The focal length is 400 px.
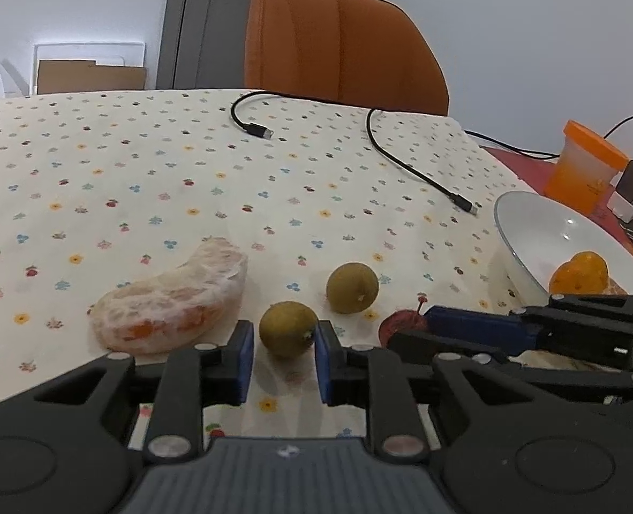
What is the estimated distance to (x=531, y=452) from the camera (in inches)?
2.18

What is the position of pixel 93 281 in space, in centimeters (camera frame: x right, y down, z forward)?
(-11.1, 1.4, 17.7)

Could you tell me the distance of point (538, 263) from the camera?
30.0 centimetres

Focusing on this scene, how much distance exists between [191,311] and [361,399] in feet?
0.283

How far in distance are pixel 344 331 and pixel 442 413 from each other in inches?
4.51

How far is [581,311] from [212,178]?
0.810 feet

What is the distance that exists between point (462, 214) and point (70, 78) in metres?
1.502

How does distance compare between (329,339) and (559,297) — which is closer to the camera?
(329,339)

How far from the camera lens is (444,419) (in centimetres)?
8.3

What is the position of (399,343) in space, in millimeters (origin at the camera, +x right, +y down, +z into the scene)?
(36, 38, 169)

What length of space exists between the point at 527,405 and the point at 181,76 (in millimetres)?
1664

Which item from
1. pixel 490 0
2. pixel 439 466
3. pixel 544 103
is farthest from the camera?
pixel 490 0

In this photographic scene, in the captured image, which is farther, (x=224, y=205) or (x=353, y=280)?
(x=224, y=205)

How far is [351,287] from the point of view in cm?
19.9

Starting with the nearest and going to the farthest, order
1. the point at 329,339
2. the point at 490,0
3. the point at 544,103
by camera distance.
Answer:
the point at 329,339, the point at 544,103, the point at 490,0

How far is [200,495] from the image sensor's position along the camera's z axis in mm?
48

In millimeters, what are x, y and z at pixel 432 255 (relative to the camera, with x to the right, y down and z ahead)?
(82, -1, 273)

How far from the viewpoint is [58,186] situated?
0.223m

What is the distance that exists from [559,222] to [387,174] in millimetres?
177

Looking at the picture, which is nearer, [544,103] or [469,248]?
[469,248]

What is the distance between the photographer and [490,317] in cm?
16.7

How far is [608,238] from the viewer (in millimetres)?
321

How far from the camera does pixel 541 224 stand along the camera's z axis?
0.325m
